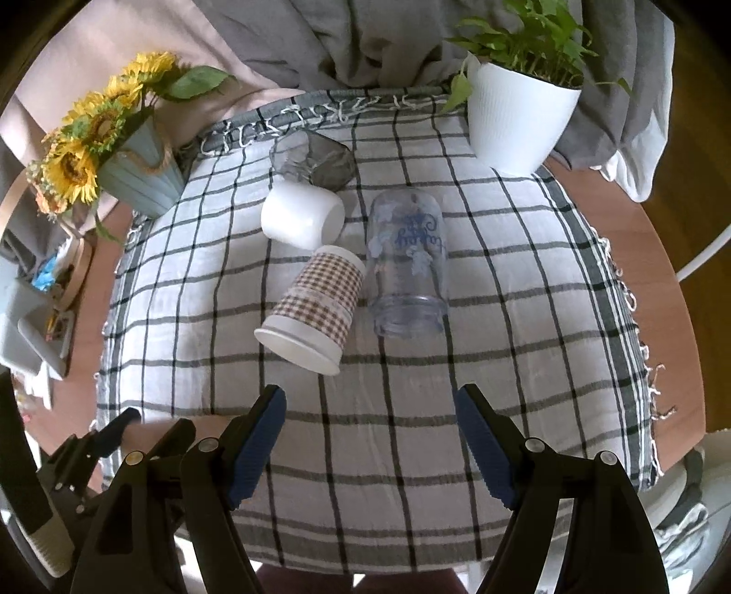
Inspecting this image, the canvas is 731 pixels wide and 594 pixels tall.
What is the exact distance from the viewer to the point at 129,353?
0.28 metres

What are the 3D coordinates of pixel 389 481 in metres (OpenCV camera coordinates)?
(0.017, 0.140, 0.206)

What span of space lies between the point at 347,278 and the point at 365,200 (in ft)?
0.45

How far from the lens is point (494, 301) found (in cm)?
25.3

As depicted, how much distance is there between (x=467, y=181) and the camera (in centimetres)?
31.1

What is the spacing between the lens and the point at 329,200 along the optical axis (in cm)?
24.8

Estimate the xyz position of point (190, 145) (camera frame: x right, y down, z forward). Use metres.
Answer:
(-0.335, -0.315, 0.378)

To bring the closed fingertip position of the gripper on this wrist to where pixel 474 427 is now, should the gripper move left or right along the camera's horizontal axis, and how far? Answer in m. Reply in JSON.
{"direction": "right", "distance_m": 0.035}

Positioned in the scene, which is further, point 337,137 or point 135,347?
point 337,137

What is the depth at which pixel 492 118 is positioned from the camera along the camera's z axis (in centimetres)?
24.6

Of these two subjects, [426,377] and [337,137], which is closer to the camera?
[426,377]

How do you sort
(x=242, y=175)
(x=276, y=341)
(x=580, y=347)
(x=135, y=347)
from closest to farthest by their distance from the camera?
(x=276, y=341), (x=580, y=347), (x=135, y=347), (x=242, y=175)

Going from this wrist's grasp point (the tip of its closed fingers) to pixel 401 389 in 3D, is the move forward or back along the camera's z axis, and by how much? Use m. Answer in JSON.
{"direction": "forward", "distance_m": 0.105}

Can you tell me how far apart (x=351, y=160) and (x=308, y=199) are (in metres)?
0.11

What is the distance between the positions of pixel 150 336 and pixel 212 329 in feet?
0.37

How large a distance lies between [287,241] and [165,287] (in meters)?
0.20

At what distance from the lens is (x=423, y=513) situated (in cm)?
19.1

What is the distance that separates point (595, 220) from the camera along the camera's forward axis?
0.924 feet

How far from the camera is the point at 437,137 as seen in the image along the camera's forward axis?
13.69 inches

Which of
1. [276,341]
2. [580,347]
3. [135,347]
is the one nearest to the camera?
[276,341]

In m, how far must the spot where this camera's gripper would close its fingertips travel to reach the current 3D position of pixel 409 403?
0.11

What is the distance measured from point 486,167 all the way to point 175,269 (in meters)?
0.44

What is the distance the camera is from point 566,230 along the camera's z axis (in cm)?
27.1

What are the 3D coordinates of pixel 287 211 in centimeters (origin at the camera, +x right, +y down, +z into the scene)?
(-7.7, -9.6, 24.4)

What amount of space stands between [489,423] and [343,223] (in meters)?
0.25

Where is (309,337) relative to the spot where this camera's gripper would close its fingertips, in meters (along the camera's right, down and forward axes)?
(-0.042, -0.020, 0.062)
